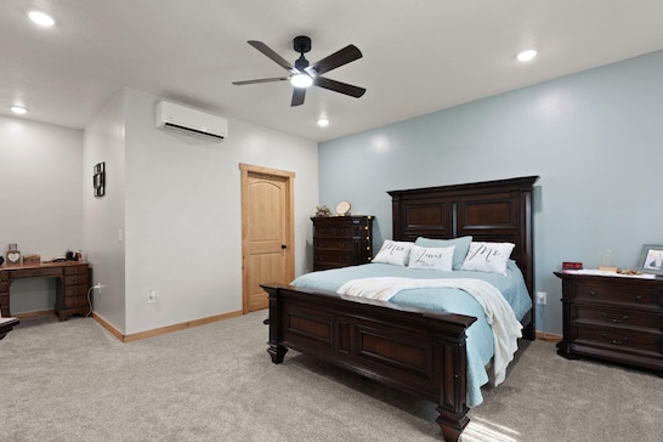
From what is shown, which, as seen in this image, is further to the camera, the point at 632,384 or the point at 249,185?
the point at 249,185

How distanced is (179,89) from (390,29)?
2.31 meters

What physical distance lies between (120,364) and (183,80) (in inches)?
110

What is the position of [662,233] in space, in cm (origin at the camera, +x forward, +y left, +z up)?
(312, -288, -11)

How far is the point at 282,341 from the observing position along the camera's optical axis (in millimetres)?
2935

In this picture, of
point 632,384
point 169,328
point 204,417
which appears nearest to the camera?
point 204,417

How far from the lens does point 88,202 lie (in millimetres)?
4648

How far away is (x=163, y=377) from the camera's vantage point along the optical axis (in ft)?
8.69

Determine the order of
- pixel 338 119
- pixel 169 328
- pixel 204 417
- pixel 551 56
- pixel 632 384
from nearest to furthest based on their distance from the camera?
pixel 204 417 < pixel 632 384 < pixel 551 56 < pixel 169 328 < pixel 338 119

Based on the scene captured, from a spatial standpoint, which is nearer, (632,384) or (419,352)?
(419,352)

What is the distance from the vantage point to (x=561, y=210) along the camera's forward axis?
142 inches

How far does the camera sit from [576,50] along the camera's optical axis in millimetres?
3081

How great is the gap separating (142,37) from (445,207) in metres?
3.55

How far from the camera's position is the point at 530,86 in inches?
150

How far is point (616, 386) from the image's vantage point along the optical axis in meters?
2.58

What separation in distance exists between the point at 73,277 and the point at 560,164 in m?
5.98

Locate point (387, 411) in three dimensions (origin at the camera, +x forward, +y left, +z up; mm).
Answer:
(2205, -363, -1243)

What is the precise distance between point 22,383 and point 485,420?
11.1ft

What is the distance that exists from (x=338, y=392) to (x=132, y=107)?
11.5ft

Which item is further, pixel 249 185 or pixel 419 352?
pixel 249 185

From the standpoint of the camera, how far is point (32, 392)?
235 cm

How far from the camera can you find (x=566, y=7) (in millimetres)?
2493

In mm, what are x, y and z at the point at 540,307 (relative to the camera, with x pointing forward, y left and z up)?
(3683, -2203, -921)
